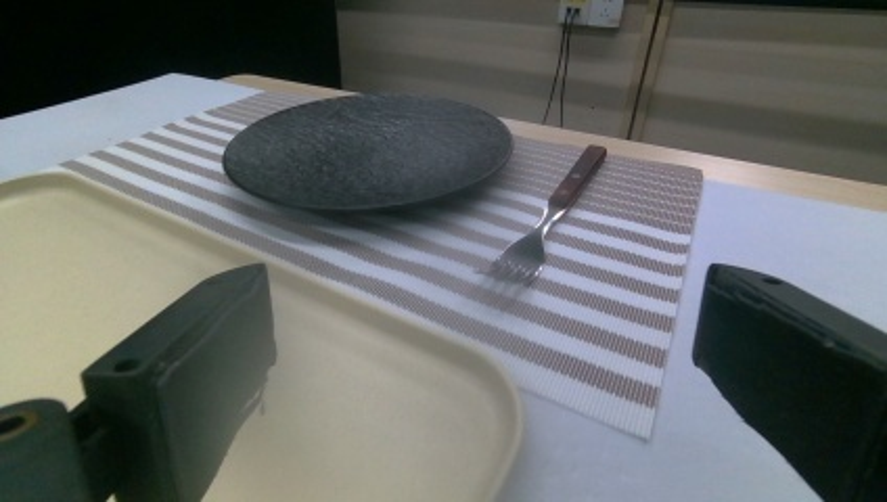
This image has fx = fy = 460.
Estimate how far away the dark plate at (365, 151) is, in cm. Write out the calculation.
Actual size ~ 20.0 cm
Edge pixels: (224, 161), (512, 142)
Apparent size = sqrt((512 - 224)**2 + (161 - 142)**2) = 289 px
Distance from the camera = focal length * actual size / apparent size = 460 * 20.0 / 289 = 31.8 cm
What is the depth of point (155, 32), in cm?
80.4
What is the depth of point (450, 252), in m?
0.257
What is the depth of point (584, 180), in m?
0.311
